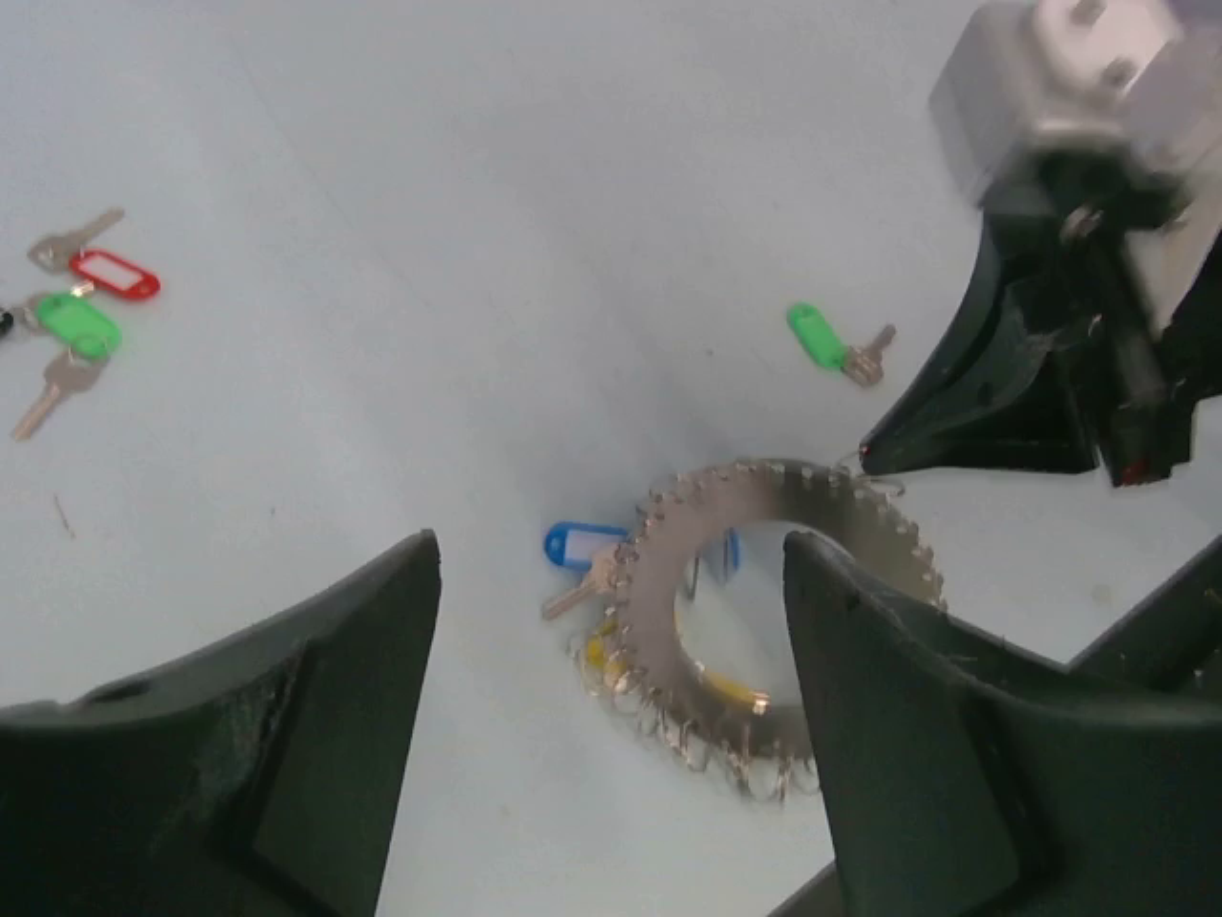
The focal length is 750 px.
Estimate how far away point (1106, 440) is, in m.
0.228
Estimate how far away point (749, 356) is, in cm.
44.1
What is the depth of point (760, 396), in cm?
43.0
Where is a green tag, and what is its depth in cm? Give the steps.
Pixel: (65, 314)
Endpoints: (45, 298), (114, 353)
Span in the image = sqrt((114 - 45)^2 + (353 - 298)^2) = 88 px
Actual span: about 4.7 cm
Depth = focal length * actual span / span in the image = 750 * 4.7 / 88 = 40.1 cm
